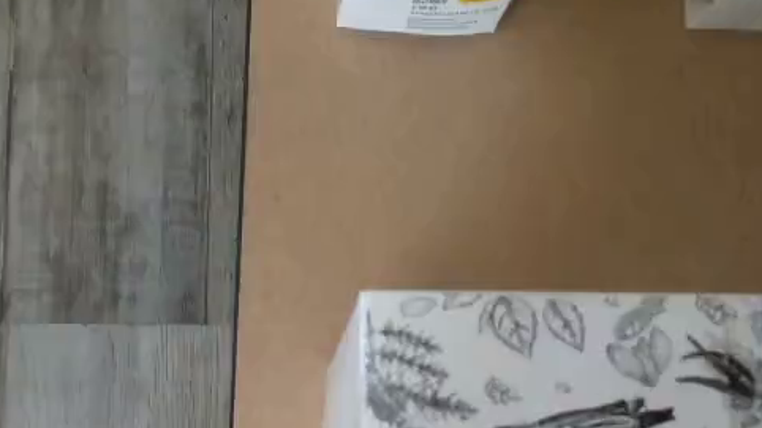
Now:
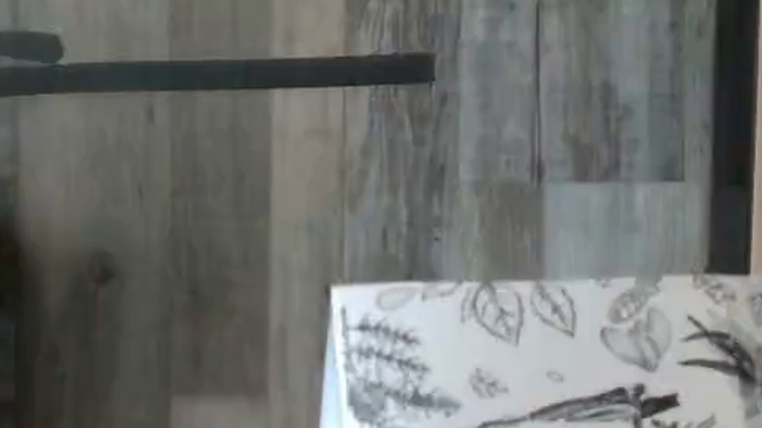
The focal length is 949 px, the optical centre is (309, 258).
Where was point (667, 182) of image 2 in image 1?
[185, 324]
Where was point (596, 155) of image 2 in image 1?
[86, 284]
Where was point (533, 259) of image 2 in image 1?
out of view
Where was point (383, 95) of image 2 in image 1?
out of view
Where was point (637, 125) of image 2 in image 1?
[146, 242]
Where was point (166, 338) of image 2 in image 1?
out of view
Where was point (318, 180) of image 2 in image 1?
out of view
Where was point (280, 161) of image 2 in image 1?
out of view
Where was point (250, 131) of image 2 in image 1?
out of view
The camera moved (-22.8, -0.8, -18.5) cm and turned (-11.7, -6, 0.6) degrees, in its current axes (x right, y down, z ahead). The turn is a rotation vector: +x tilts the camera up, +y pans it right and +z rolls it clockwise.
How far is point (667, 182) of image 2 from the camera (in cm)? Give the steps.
Match in image 1: (185, 324)
Lens distortion: small
Without the rotation = (185, 324) rotated by (11.7, 6, -0.6) degrees = (285, 130)
Parallax in x = 285 − 667 = -382 px
Pixels from centre = 285 − 309 = -24 px
Depth = (focal length × move right − pixels from centre × move ahead) ÷ parallax = (949 × (-22.8) − (-24) × (-18.5)) ÷ (-382) = (-21637.2 − 444) ÷ (-382) = -22081.2 ÷ (-382) = 57.8 cm
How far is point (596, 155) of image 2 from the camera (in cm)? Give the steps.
Match in image 1: (86, 284)
Lens distortion: small
Without the rotation = (86, 284) rotated by (11.7, 6, -0.6) degrees = (186, 91)
Parallax in x = 186 − 596 = -410 px
Pixels from centre = 186 − 309 = -123 px
Depth = (focal length × move right − pixels from centre × move ahead) ÷ parallax = (949 × (-22.8) − (-123) × (-18.5)) ÷ (-410) = (-21637.2 − 2275.5) ÷ (-410) = -23912.7 ÷ (-410) = 58.3 cm
